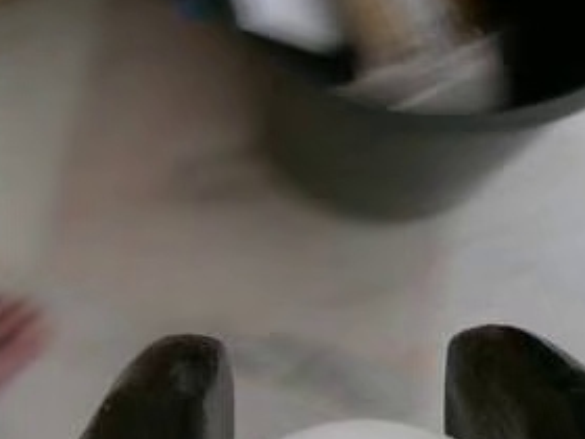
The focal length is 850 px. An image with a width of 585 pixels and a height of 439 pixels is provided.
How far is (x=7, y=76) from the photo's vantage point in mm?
799

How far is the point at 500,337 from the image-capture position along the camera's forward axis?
3.47 inches

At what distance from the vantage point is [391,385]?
0.67 metres

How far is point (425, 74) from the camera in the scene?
556 mm

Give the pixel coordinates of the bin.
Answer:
[500, 28]

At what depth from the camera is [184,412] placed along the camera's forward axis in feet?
0.23

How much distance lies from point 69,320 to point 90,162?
0.503 ft

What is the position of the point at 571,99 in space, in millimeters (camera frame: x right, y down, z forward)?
(142, -61, 443)

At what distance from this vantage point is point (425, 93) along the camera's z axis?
557 millimetres

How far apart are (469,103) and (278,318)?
0.815ft

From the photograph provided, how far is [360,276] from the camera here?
720 mm

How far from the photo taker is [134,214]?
749mm

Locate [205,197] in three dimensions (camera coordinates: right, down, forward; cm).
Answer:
(-7.8, -1.9, 76.2)

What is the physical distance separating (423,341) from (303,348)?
97mm
